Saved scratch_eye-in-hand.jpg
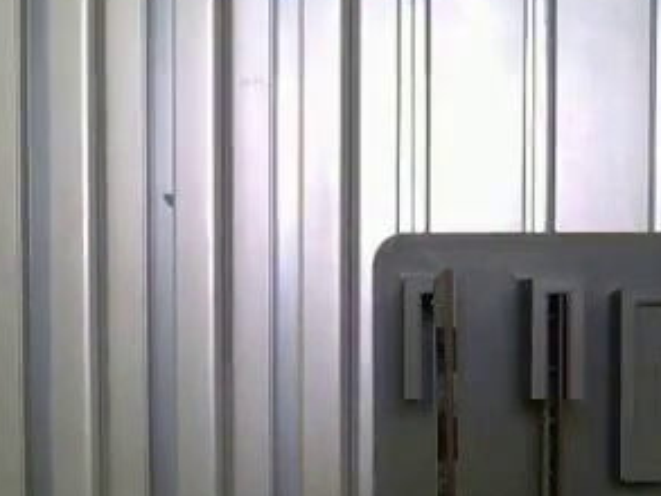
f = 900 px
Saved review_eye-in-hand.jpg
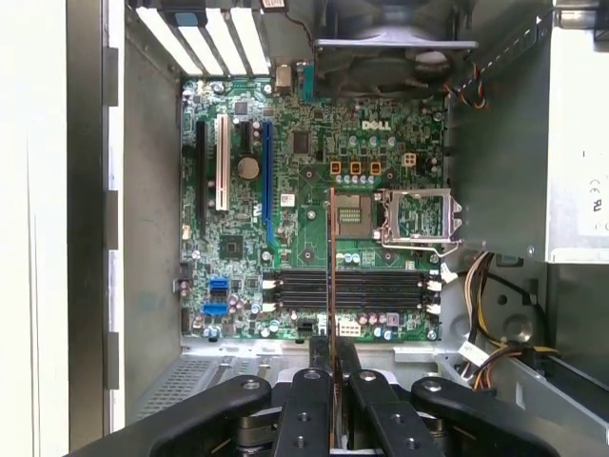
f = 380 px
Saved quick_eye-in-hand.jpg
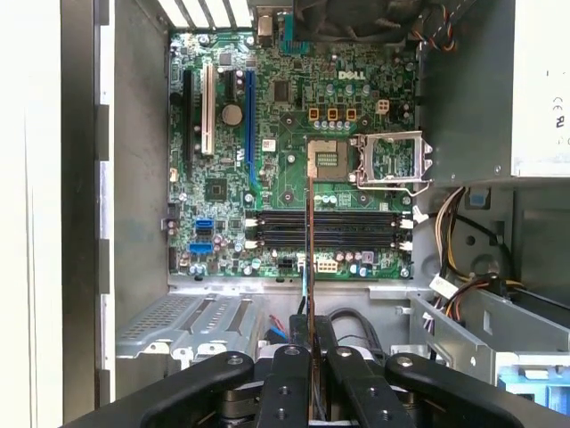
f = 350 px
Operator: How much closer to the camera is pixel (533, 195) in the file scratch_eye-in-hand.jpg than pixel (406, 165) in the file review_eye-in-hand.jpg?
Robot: 6.4 cm
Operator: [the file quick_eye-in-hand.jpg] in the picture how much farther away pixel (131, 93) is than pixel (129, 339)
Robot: 4.2 cm
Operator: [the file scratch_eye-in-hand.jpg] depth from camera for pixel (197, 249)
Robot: 28.4 cm
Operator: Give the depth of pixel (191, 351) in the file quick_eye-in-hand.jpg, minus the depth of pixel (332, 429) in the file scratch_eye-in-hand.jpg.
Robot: -6.1 cm
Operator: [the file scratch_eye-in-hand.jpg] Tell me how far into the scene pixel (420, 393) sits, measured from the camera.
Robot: 26.6 cm
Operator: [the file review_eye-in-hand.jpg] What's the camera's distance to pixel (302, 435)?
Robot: 8.2 cm
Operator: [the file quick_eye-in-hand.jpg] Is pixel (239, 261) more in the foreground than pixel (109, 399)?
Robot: No
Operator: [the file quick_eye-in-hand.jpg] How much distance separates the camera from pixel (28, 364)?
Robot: 36.4 cm
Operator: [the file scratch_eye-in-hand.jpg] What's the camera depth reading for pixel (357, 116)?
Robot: 28.5 cm
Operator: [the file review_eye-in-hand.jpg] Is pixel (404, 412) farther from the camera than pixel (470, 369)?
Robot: No
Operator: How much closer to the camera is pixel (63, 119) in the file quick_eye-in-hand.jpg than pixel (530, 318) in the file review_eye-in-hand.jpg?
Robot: 16.6 cm
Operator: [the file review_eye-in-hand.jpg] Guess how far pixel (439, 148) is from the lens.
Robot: 34.7 cm
